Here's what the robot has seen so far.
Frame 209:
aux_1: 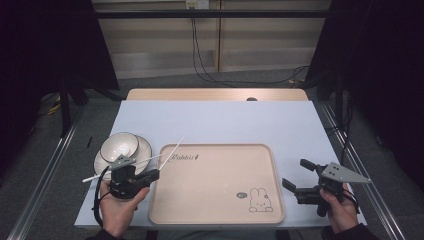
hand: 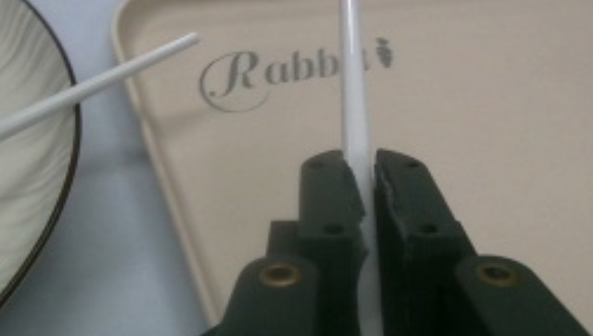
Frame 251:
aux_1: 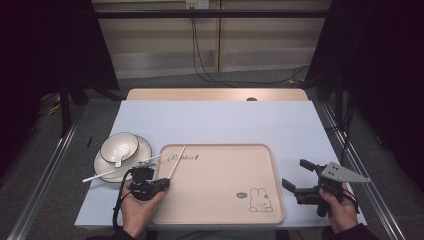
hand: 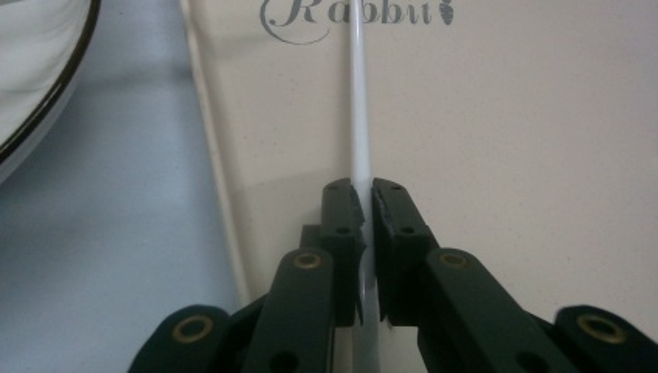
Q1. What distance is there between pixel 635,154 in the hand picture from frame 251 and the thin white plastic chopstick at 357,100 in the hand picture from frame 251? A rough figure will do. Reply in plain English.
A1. Measured in 3D, the distance from pixel 635,154 in the hand picture from frame 251 to the thin white plastic chopstick at 357,100 in the hand picture from frame 251 is 16 centimeters.

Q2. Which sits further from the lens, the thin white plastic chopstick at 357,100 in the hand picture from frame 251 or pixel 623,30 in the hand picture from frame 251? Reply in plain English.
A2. Of pixel 623,30 in the hand picture from frame 251 and the thin white plastic chopstick at 357,100 in the hand picture from frame 251, the one farther from the camera is pixel 623,30 in the hand picture from frame 251.

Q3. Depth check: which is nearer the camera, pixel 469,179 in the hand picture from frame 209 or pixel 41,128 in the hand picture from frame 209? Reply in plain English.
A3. Between pixel 469,179 in the hand picture from frame 209 and pixel 41,128 in the hand picture from frame 209, the one that comes first in depth is pixel 41,128 in the hand picture from frame 209.

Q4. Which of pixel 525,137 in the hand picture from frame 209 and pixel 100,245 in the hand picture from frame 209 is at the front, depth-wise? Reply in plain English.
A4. Looking at pixel 525,137 in the hand picture from frame 209 and pixel 100,245 in the hand picture from frame 209, what sits nearer the lens is pixel 100,245 in the hand picture from frame 209.

